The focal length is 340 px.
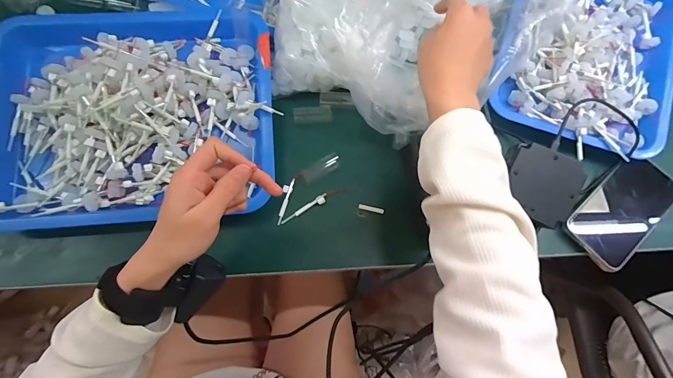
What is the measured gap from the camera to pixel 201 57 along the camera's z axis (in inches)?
16.64

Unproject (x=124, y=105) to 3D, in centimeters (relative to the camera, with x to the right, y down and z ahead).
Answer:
(-23.0, -9.1, 37.3)

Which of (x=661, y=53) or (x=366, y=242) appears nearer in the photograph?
(x=366, y=242)

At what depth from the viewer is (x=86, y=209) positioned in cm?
38.5

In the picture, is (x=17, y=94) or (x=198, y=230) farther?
(x=17, y=94)

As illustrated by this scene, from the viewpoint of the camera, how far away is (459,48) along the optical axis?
318 mm

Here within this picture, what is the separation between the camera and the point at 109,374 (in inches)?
12.02

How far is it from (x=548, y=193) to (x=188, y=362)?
55.6 centimetres

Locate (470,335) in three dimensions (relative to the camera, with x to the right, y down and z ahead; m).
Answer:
(0.092, 0.101, 0.236)

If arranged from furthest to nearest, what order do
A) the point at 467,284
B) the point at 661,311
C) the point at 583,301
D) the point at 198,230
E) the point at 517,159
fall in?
the point at 583,301
the point at 661,311
the point at 517,159
the point at 198,230
the point at 467,284

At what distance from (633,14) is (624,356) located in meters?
0.577

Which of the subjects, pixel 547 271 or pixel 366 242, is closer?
pixel 366 242

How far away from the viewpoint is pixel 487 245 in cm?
25.3

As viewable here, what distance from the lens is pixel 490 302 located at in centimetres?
23.4

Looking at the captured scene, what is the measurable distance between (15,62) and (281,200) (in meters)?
0.356

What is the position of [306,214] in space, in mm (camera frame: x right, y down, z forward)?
(-36, 31, 413)

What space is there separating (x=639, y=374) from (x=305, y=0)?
0.807m

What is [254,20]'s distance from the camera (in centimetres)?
42.9

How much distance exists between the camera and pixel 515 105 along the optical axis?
0.454 metres

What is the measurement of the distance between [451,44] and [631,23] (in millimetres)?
353

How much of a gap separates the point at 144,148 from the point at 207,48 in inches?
5.90

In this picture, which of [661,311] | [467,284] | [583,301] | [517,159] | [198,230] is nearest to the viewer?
[467,284]

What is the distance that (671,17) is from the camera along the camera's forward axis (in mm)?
471
